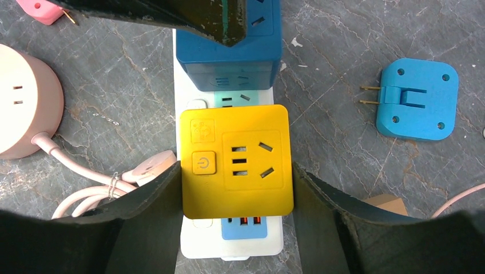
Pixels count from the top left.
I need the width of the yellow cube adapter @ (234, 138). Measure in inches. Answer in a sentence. The width of the yellow cube adapter @ (234, 138) is 2.3 inches.
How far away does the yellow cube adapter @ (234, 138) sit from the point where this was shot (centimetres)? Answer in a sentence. The distance from the camera to the yellow cube adapter @ (234, 138) is 13.1 centimetres.
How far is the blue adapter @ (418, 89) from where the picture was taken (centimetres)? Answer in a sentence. In this image, the depth of the blue adapter @ (418, 89) is roughly 20.0 centimetres.
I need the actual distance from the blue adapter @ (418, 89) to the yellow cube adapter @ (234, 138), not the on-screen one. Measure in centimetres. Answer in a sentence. The yellow cube adapter @ (234, 138) lies at a distance from the blue adapter @ (418, 89) of about 16.8 centimetres.
